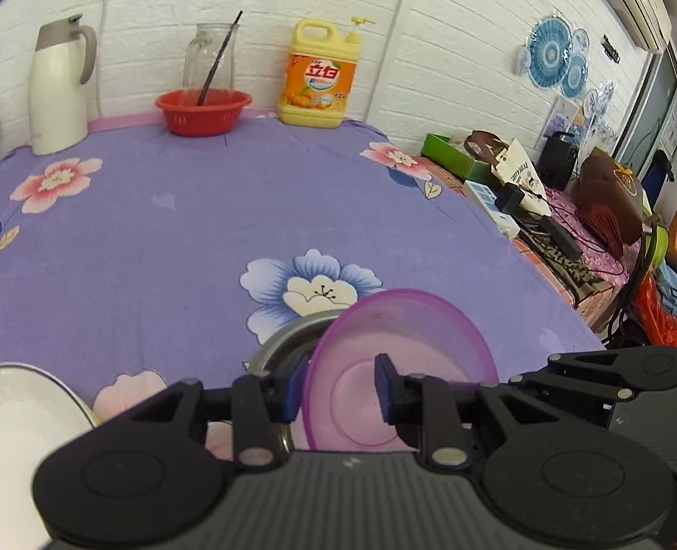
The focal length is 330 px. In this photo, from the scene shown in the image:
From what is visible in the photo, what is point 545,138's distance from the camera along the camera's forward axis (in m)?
1.121

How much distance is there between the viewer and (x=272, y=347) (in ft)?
0.605

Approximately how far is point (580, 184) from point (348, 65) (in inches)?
44.93

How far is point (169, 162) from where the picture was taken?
0.422 meters

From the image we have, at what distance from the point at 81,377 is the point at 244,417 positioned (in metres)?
0.194

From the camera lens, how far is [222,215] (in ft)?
1.140

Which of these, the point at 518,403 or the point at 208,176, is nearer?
the point at 518,403

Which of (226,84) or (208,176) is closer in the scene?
(208,176)

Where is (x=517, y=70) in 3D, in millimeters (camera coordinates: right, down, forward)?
(596, -702, 836)

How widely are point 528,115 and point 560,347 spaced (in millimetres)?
1094

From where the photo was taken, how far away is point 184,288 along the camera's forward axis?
0.854 ft

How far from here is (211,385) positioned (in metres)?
0.204

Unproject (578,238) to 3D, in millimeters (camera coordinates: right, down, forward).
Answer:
(731, -115, 809)

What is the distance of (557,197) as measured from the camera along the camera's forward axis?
106.6 centimetres

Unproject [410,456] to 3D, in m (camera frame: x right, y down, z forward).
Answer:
(0.014, 0.037, 0.059)

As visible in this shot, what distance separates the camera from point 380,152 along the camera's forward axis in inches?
24.03

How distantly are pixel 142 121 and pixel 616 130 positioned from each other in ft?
7.364

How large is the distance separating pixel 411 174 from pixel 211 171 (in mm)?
337

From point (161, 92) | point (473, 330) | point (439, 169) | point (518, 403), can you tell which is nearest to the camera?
point (518, 403)

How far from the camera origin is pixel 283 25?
0.557 metres

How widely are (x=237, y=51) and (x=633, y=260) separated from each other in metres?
1.425

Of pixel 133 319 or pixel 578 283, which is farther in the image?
pixel 578 283

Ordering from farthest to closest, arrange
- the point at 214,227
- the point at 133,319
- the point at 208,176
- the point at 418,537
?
1. the point at 208,176
2. the point at 214,227
3. the point at 133,319
4. the point at 418,537
